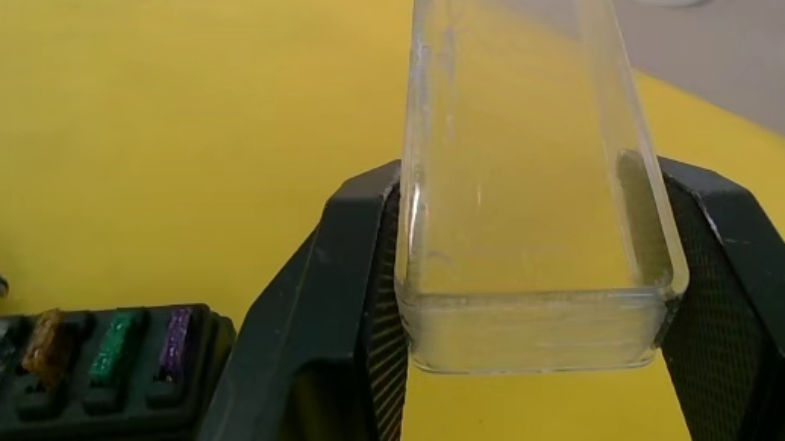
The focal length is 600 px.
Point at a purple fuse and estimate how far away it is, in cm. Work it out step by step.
Pixel: (173, 362)
Edges: (171, 380), (183, 308)
Apparent size = √((183 − 171)² + (380 − 308)²) = 73 px
True size ≈ 2.0 cm
Distance from the camera = focal length × true size ÷ apparent size = 600 × 2.0 ÷ 73 = 16.4 cm
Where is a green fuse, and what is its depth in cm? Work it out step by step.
Pixel: (115, 349)
Edges: (101, 385), (132, 311)
Apparent size = √((132 − 101)² + (385 − 311)²) = 80 px
True size ≈ 2.2 cm
Distance from the camera = focal length × true size ÷ apparent size = 600 × 2.2 ÷ 80 = 16.5 cm
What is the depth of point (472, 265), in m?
0.084
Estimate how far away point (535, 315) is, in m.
0.072
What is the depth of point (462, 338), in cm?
7.5
